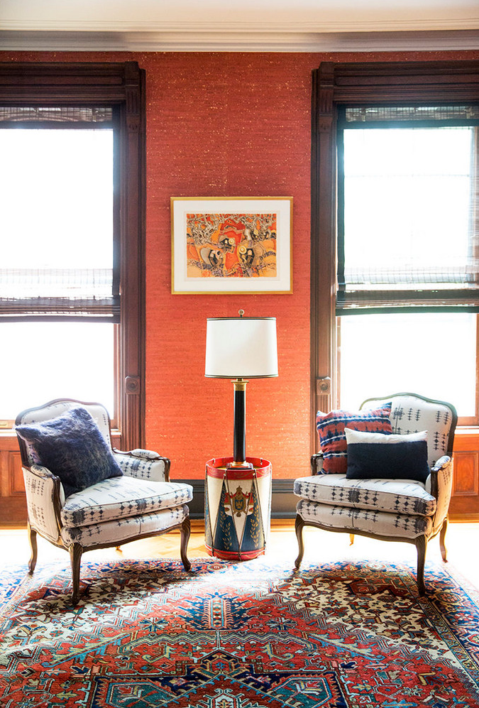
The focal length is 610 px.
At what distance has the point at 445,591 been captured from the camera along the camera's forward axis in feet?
10.3

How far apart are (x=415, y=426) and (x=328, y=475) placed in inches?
24.7

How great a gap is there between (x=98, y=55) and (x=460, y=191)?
9.15 feet

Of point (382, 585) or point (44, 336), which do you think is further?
point (44, 336)

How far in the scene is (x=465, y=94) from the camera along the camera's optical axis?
4327 millimetres

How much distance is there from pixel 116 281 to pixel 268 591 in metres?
2.39

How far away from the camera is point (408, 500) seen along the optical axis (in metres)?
3.10

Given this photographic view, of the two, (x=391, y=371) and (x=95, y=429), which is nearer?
(x=95, y=429)

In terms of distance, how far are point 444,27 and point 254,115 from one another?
1.44 m

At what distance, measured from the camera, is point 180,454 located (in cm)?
439

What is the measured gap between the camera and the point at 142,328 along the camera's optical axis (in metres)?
4.36

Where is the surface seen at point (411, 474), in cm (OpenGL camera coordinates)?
(97, -68, -341)

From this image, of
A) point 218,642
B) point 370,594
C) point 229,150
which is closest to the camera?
point 218,642

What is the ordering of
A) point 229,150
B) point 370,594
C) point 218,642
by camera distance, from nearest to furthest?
point 218,642, point 370,594, point 229,150

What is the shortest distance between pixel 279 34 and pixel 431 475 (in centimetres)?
314

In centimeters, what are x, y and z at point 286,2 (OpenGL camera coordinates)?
(30, 229, -394)

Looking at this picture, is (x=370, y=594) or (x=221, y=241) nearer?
(x=370, y=594)

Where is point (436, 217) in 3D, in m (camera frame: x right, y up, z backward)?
(1.44, 1.00, -4.43)

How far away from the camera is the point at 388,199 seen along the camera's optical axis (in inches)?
175

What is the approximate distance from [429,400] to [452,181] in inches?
68.3

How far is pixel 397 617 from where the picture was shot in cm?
286

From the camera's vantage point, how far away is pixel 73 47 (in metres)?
4.30

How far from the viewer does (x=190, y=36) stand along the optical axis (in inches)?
166
